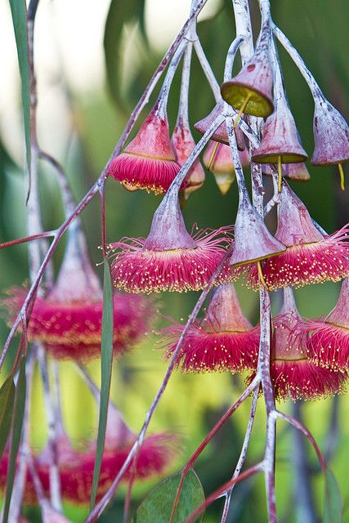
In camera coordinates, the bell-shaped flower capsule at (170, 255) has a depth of 385mm.
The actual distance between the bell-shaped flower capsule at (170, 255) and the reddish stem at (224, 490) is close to 85mm.
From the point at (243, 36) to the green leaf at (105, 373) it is 126mm.
